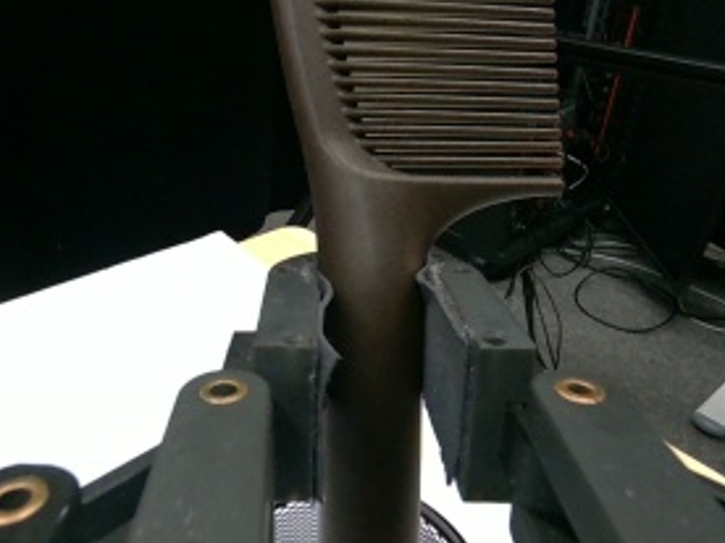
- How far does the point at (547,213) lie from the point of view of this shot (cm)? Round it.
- 180cm.
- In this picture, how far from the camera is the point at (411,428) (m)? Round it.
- 0.11m.
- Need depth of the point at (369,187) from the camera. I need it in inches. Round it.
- 4in.
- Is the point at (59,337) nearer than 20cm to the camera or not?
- No.
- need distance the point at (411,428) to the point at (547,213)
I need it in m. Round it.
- 1.80m.
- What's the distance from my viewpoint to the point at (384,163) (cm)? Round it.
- 10cm.
